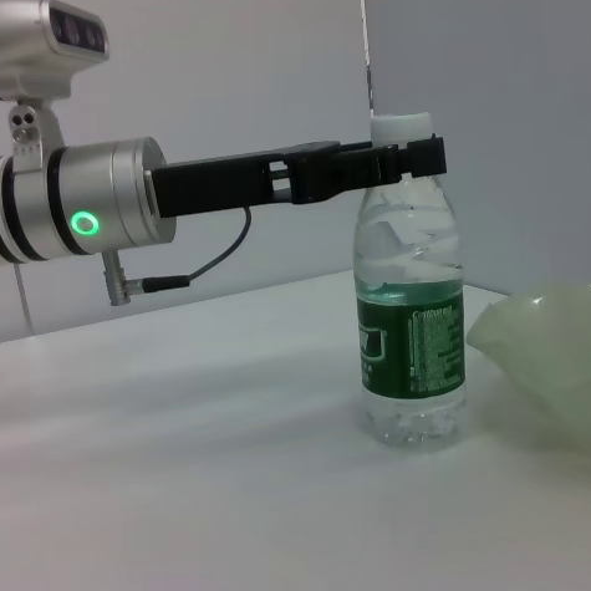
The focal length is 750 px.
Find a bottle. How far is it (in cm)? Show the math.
Location: (407, 266)
Opposite edges: (405, 176), (412, 444)
Apparent size = sqrt((412 - 405)**2 + (444 - 176)**2) = 268 px
Real size ~ 15.1 cm
Depth = focal length * real size / apparent size = 750 * 15.1 / 268 = 42.3 cm
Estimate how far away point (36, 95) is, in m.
0.387
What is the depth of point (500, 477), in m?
0.388
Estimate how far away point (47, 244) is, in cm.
40.0
